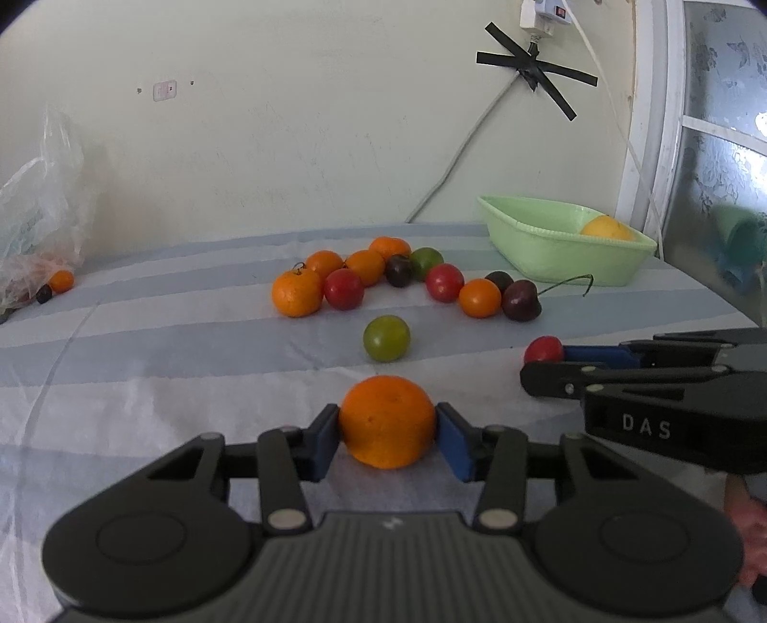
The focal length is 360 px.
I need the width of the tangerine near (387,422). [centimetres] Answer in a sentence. To grasp the tangerine near (387,422), the gripper must open about 3.8 cm.
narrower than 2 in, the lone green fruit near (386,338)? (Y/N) Y
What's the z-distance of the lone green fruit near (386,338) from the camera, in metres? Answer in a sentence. In this image, the depth of the lone green fruit near (386,338) is roughly 0.198 m.
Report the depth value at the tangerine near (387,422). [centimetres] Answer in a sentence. The range from the camera to the tangerine near (387,422) is 13.1 cm.
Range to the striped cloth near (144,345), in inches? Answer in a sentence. The striped cloth near (144,345) appears at a camera distance of 8.3 in.
